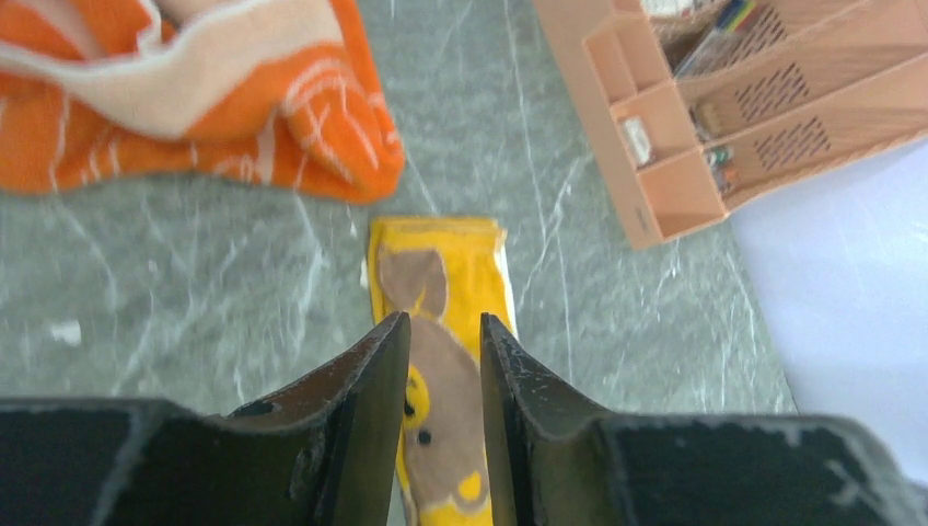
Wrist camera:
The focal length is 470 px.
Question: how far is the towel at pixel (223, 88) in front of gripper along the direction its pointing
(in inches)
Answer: 6.8 inches

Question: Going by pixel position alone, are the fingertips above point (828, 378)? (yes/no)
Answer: yes

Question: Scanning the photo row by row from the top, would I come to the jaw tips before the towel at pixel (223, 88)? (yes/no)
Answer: no

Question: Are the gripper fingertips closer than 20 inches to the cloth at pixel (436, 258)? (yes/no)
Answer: yes

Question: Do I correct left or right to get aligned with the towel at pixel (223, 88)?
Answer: left

